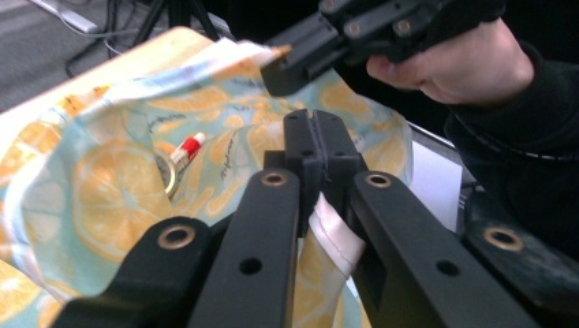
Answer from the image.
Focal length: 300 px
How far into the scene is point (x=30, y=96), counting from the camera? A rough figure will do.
Around 44 inches
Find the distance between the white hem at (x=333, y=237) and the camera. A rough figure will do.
Around 3 inches
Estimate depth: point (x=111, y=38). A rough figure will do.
Around 56 inches
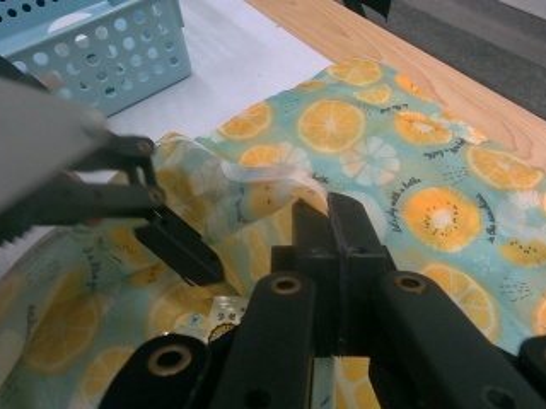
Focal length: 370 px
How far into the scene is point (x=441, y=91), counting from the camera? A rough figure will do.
Around 13 inches
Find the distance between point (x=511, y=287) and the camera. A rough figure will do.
Around 8 inches
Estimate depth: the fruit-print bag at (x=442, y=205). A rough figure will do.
Around 9 inches
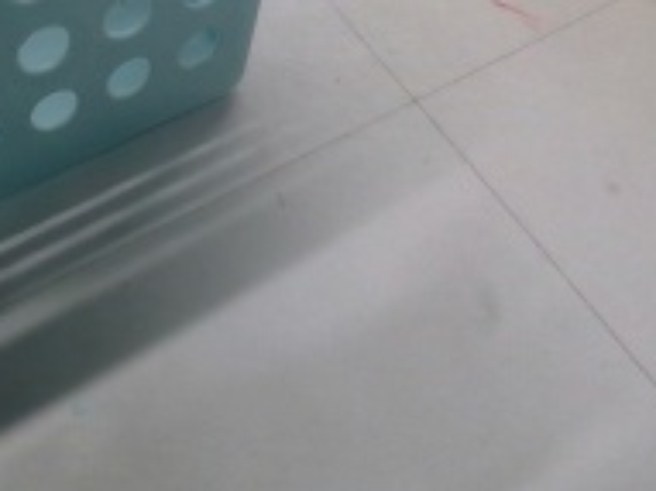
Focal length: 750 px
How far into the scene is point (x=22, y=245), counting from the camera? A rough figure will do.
Around 6 inches
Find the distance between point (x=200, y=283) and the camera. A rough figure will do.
Around 6 inches
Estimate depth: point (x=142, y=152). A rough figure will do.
Around 6 inches
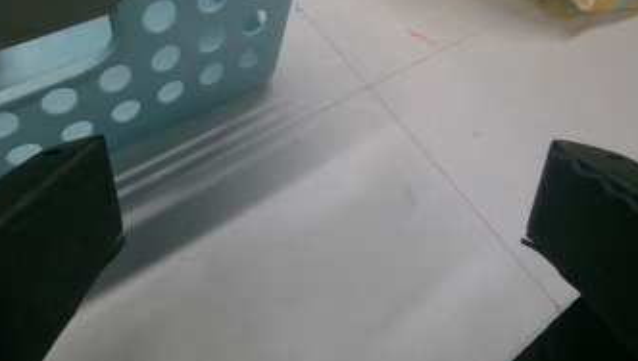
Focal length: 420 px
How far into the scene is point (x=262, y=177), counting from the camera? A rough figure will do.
Around 6 inches
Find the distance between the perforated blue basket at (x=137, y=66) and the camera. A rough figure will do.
Around 4 inches
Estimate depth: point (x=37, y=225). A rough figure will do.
Around 2 inches
